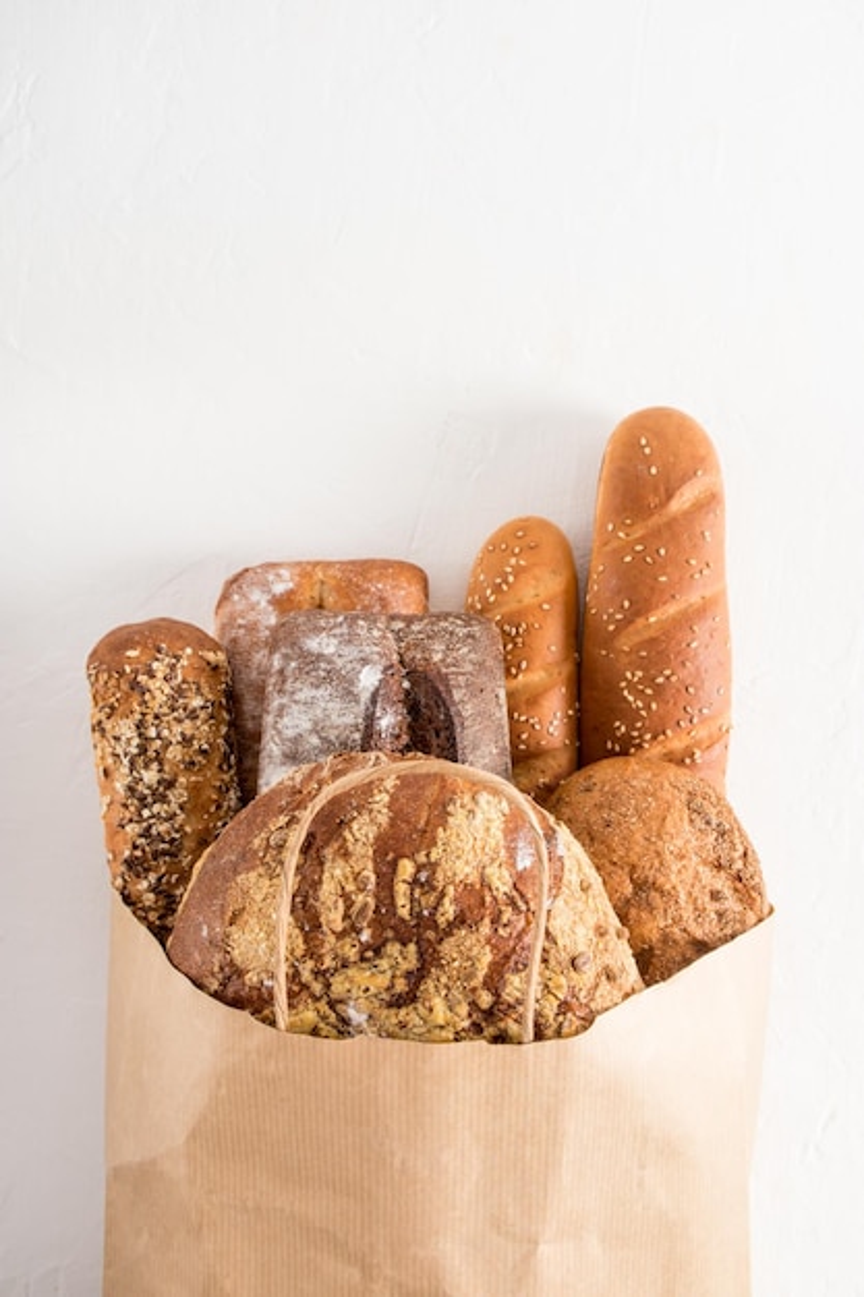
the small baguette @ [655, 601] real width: 74 mm
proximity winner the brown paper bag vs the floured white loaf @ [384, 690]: The brown paper bag
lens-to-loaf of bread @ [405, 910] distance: 788 mm
